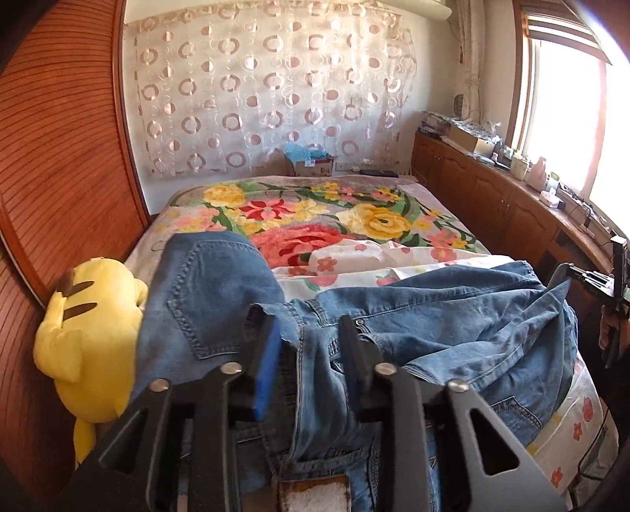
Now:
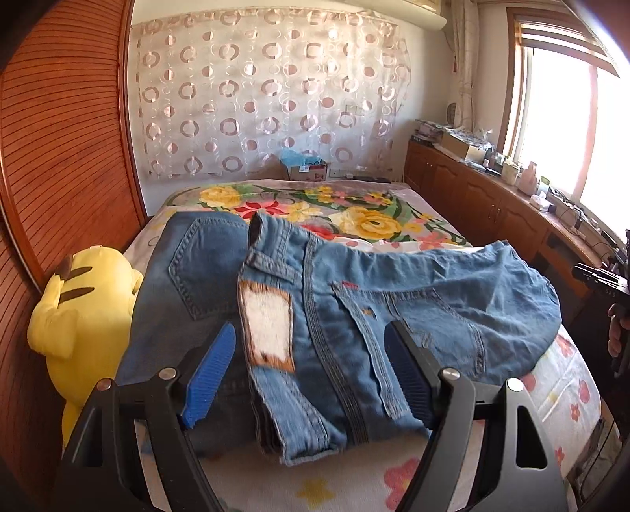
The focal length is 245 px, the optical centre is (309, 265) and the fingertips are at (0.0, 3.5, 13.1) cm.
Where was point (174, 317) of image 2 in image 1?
[177, 355]
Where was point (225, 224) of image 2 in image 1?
[226, 246]
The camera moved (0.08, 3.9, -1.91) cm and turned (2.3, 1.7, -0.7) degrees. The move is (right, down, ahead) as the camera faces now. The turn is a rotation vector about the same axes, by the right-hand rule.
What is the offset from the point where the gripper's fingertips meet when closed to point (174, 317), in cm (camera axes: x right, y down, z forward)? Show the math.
Same point in image 1: (177, 355)
Lens distortion: too large to triangulate
Depth ≈ 19.9 cm
Right of the camera ≈ -12.6 cm
Down from the camera ≈ 4.8 cm
From the fingertips = (right, down, depth) − fingertips = (-12.6, 4.8, 19.9) − (0.0, 3.5, 13.1) = (-12.6, 1.3, 6.8) cm
Between the fingers? no
